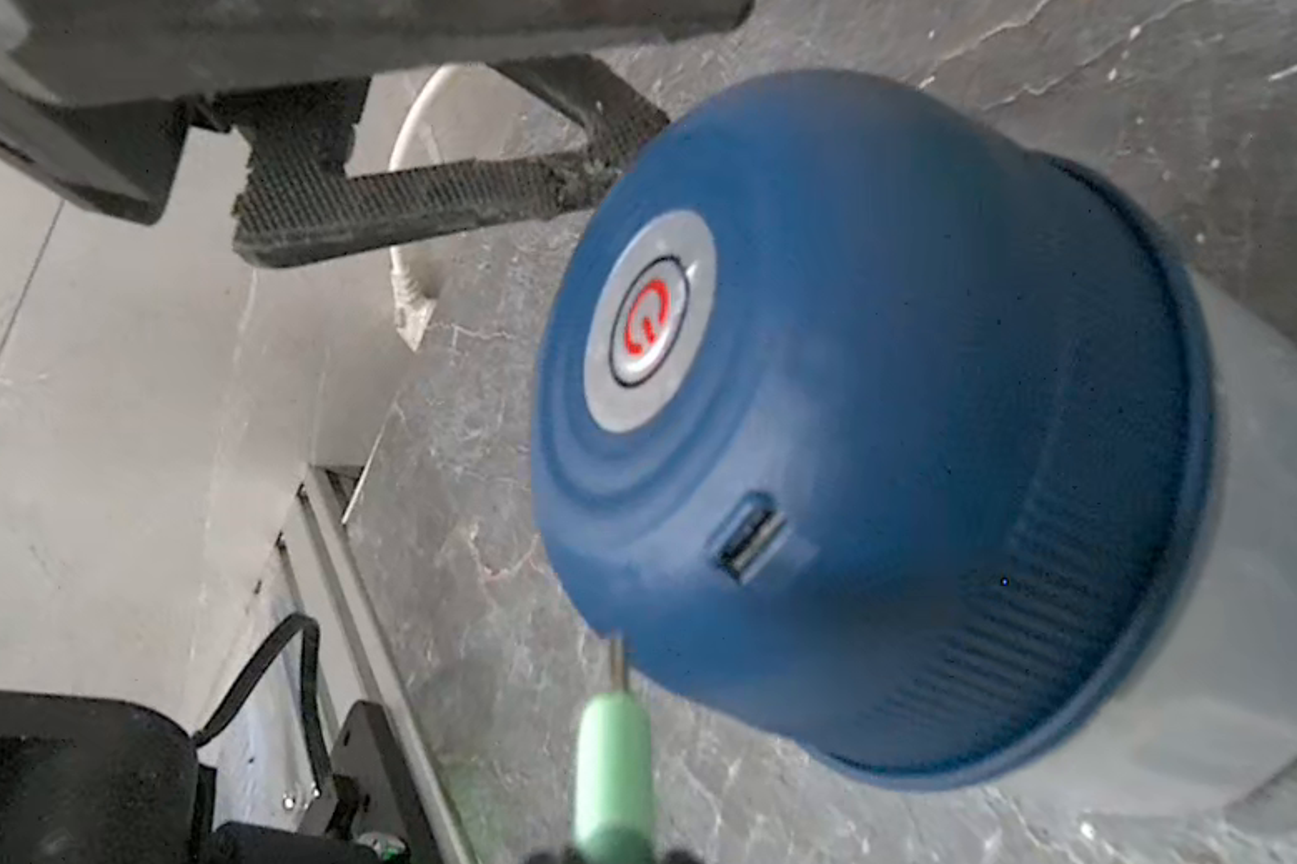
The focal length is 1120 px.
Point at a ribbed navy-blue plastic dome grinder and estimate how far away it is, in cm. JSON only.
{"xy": [874, 373], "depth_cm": 12.5}
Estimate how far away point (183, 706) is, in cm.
65.5
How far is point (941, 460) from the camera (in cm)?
12.5
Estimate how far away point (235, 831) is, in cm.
34.3
